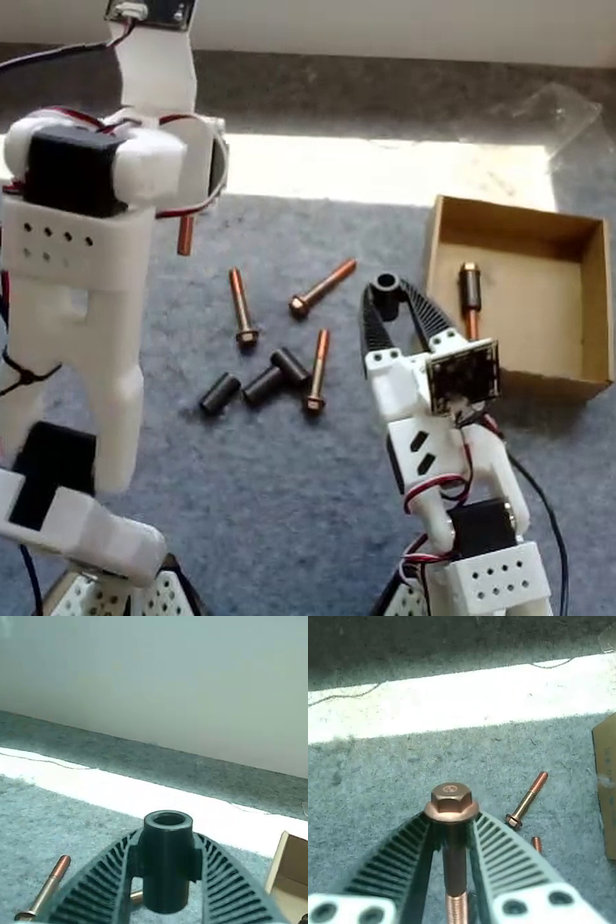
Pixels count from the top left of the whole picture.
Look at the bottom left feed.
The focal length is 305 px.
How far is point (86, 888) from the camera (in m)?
0.090
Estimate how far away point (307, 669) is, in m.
0.390
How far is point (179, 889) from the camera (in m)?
0.118
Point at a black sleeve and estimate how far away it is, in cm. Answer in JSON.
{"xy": [166, 857], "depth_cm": 11.3}
